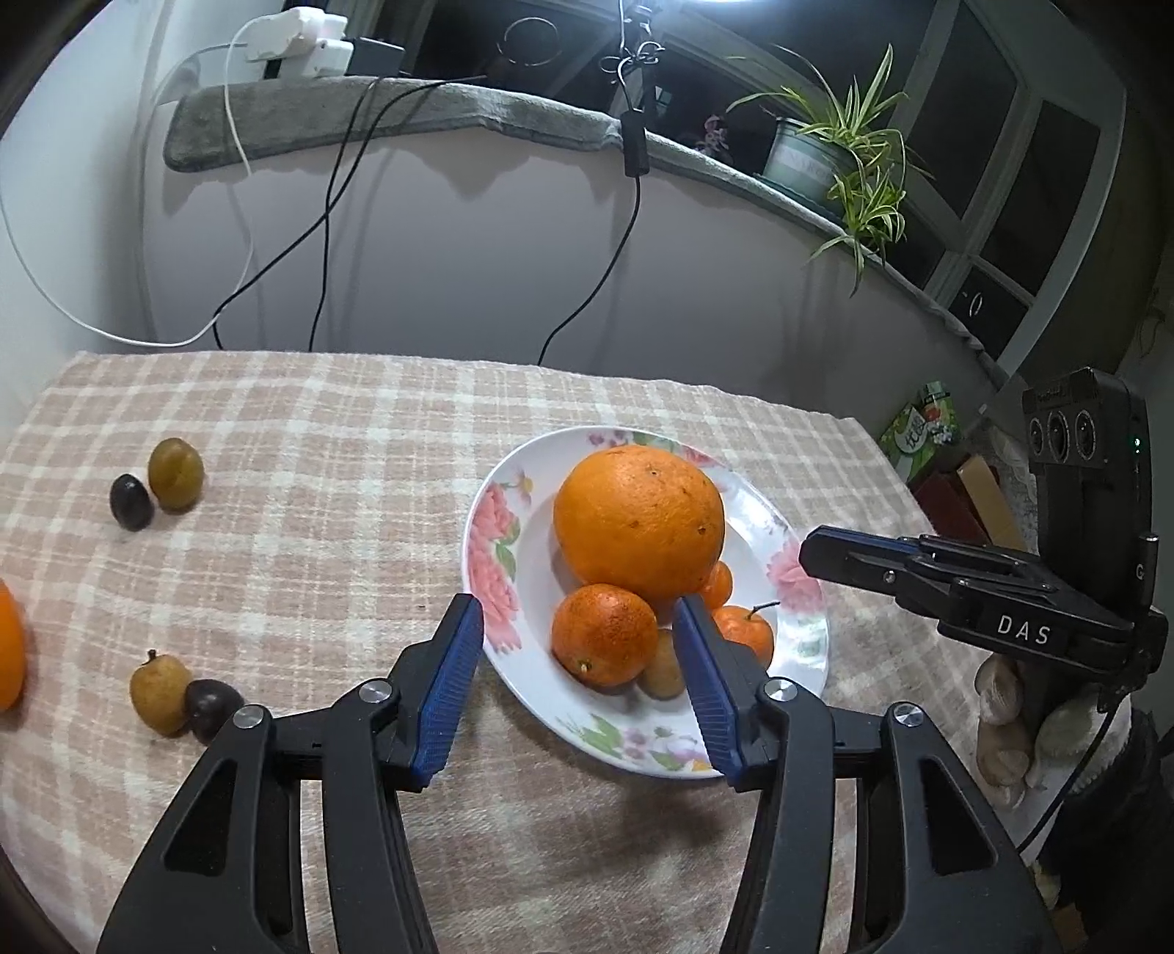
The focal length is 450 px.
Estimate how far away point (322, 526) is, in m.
0.186
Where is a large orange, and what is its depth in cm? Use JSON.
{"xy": [637, 514], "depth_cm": 16.8}
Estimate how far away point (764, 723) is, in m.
0.070
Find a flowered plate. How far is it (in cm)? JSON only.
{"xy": [511, 561], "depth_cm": 18.3}
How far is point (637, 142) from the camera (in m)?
0.314
